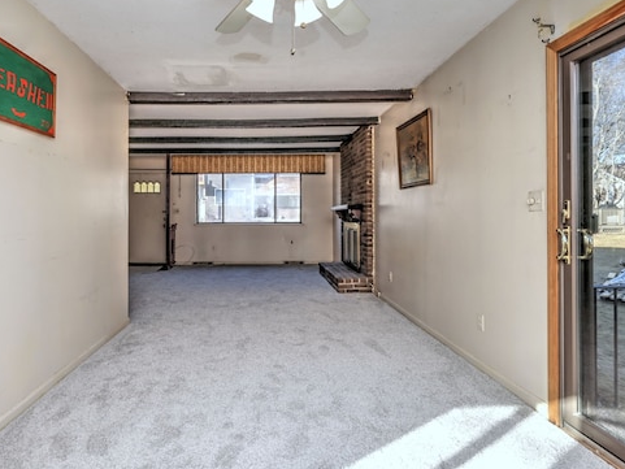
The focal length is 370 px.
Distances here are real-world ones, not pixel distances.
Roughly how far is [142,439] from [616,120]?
8.80 ft

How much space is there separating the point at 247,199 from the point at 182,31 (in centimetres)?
573

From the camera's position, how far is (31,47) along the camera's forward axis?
2.04 m

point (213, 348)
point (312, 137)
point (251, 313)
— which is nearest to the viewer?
point (213, 348)

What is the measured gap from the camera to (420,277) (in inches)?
149

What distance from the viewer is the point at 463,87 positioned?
115 inches

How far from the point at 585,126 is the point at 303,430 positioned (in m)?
2.06

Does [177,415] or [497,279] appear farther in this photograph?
[497,279]

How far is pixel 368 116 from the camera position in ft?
16.2

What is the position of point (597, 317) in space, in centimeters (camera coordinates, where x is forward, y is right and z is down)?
(201, 139, 41)

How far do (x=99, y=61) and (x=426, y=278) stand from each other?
3.42 meters

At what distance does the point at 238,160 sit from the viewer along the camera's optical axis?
7.65 metres

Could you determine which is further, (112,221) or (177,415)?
(112,221)

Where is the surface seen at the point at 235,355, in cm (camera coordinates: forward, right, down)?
(290, -61, 94)

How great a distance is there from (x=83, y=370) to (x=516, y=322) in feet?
9.39

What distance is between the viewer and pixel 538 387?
2.22m

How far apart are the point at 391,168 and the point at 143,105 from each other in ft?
9.78

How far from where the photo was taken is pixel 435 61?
320cm

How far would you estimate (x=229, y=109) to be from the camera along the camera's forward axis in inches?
173

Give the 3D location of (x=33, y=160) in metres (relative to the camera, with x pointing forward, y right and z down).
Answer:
(2.06, -1.66, -0.44)

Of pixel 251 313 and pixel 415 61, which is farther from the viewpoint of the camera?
pixel 251 313

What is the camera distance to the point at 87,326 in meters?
2.76

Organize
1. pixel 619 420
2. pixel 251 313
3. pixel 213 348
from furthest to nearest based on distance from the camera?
1. pixel 251 313
2. pixel 213 348
3. pixel 619 420
